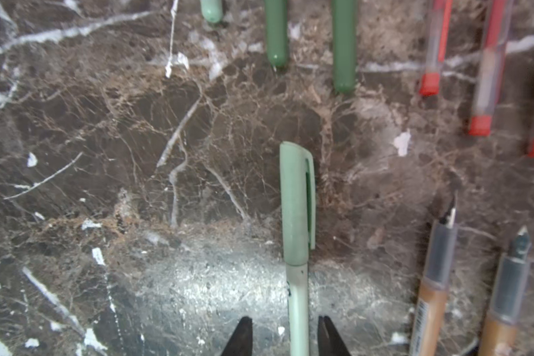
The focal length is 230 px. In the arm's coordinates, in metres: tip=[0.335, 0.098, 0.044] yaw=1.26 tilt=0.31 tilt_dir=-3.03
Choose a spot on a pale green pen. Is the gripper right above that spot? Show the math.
Pale green pen: pixel (297, 198)
Going straight down, the gripper lands at: (286, 276)
Error right in the picture ≈ 0.005 m
Error up in the picture ≈ 0.039 m
Picture right, in the arm's axes = (cos(yaw), sin(yaw)) = (cos(1.26), sin(1.26)) = (0.306, 0.952)
Picture up, in the arm's axes = (-sin(yaw), cos(yaw)) = (-0.952, 0.306)
Move = error right × picture right + error up × picture up = 0.005 × (0.306, 0.952) + 0.039 × (-0.952, 0.306) = (-0.036, 0.017) m
Target = tip + move = (0.335, 0.098) + (-0.036, 0.017) = (0.299, 0.115) m
Length of the move = √((-0.036)² + 0.017²) = 0.040 m
Lined up (within 0.02 m)? 0.040 ≥ 0.02, so no
